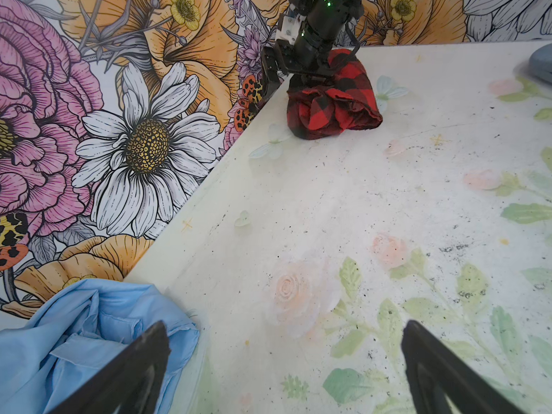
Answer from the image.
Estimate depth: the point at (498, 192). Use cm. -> roughly 30.1 centimeters
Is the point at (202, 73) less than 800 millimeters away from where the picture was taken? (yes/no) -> yes
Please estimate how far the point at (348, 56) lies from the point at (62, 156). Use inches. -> roughly 20.7 inches
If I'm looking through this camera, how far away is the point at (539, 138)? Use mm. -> roughly 312 millimeters
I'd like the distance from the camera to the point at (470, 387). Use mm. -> roughly 62 millimeters
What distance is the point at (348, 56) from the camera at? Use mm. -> roughly 447 millimeters
